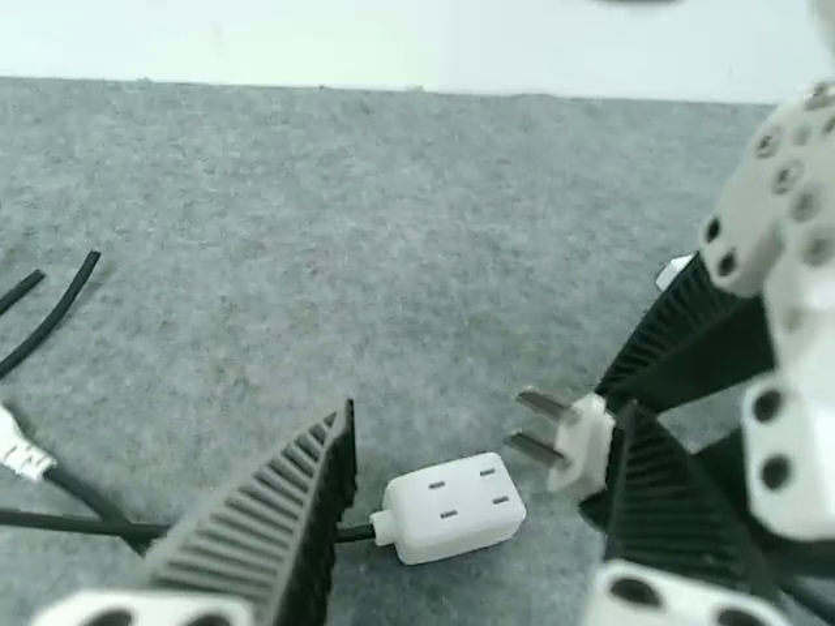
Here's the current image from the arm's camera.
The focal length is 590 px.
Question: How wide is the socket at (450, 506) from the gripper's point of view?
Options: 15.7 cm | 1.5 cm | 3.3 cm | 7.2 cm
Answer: 3.3 cm

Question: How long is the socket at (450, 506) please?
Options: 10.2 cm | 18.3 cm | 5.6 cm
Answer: 5.6 cm

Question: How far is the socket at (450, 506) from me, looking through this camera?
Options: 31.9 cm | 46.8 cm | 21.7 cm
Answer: 21.7 cm

